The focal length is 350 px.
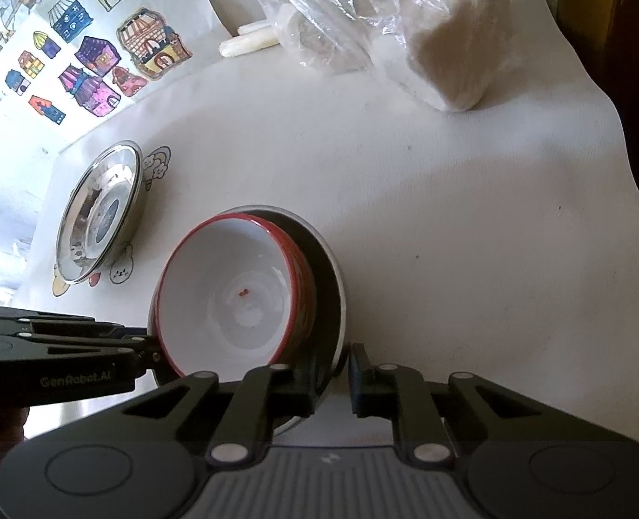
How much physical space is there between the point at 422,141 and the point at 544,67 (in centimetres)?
12.7

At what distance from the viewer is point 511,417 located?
6.6 centimetres

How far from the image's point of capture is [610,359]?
0.416 feet

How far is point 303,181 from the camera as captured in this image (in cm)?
24.0

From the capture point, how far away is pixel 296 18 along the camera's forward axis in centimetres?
22.1

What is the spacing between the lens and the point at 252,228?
0.158 metres

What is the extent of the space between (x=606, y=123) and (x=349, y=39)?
202 millimetres

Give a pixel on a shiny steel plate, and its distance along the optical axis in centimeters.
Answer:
(98, 211), 33.6 centimeters

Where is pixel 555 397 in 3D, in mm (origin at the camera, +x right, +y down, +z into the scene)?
(120, 70, 134)

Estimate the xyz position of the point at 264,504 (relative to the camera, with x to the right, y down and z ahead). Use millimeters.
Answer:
(-9, 37, 42)

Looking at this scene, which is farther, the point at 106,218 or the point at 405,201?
the point at 106,218

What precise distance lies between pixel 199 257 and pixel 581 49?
0.342 m

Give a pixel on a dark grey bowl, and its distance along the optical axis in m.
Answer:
(327, 282), 0.140 m

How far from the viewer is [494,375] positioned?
152mm

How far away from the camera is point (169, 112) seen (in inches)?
14.02

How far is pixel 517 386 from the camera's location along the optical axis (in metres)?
0.145

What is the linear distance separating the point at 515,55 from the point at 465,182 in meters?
0.134

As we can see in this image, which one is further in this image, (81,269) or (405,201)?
(81,269)

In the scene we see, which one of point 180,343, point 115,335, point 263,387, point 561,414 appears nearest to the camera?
point 561,414
